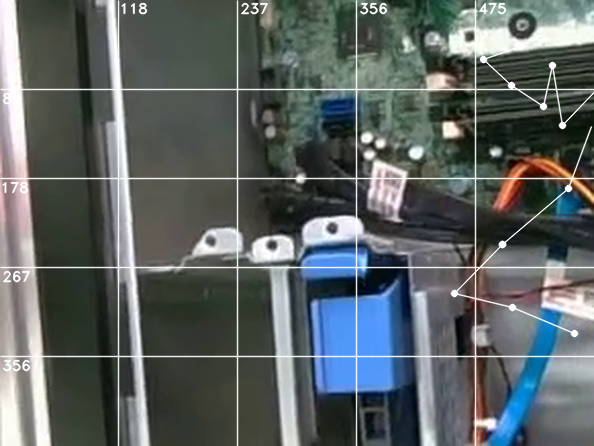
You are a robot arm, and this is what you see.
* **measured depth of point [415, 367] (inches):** 8.9
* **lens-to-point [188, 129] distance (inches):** 12.0
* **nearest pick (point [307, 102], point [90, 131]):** point [90, 131]
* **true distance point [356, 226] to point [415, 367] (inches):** 1.7
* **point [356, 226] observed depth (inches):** 8.6
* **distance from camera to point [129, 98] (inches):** 10.4
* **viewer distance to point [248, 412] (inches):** 13.6
